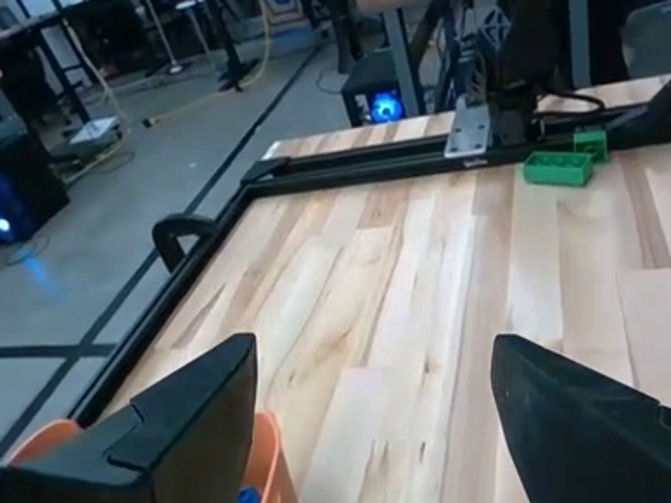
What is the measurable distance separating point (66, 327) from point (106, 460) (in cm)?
264.0

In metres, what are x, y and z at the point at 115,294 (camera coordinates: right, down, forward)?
(-1.004, 0.198, 2.523)

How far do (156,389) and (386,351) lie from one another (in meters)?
0.413

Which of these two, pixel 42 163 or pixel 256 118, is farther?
pixel 256 118

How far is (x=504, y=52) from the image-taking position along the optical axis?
1.954ft

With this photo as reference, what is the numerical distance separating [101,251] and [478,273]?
2.807 metres

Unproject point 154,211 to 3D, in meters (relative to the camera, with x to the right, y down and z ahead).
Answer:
(-1.040, -0.227, 3.206)

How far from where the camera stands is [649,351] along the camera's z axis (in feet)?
1.320

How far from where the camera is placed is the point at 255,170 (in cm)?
85.5

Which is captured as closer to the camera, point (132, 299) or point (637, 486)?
point (637, 486)

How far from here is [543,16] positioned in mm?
565

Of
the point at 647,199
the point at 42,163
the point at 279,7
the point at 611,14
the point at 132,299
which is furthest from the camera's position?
the point at 279,7

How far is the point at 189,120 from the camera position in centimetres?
449.0

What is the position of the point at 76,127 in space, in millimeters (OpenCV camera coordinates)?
(-2156, -1035, 4636)

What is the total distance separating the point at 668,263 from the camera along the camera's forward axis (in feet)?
1.537

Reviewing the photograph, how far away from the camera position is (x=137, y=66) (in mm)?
5519

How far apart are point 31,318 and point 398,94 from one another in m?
1.951

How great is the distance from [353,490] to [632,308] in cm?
25.8

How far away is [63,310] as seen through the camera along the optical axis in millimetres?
2560

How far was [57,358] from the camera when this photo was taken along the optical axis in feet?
7.309

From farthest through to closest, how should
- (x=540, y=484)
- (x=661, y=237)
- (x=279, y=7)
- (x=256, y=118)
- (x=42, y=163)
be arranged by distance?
(x=279, y=7) > (x=256, y=118) > (x=42, y=163) > (x=661, y=237) > (x=540, y=484)

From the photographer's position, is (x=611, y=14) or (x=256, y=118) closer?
(x=611, y=14)

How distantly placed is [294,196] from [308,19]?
4956 millimetres
